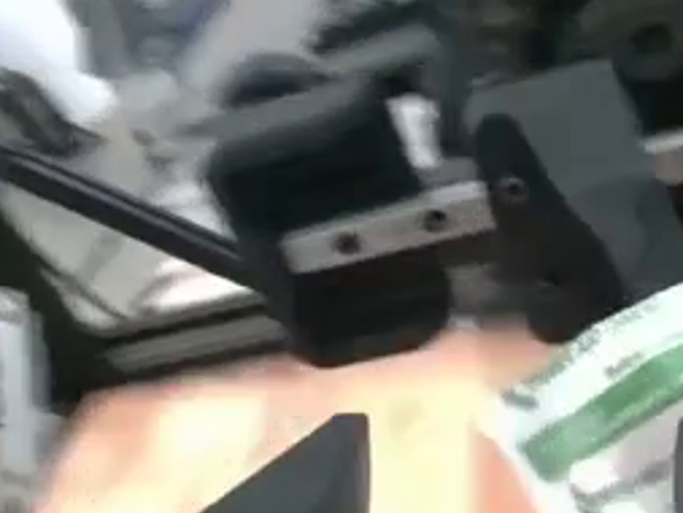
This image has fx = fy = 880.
Operator: How far off is the spot at (x=174, y=241) from the spot at (x=12, y=222) (centimetres)? Number only.
Robot: 11.3
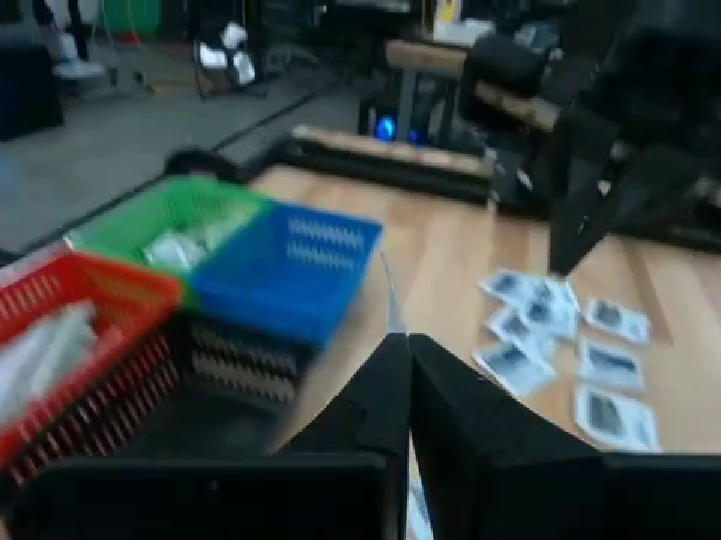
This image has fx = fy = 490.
Operator: How far off is the spot at (x=45, y=200) from the spot at (x=93, y=159) (centimetres)? Number only.
Robot: 55.5
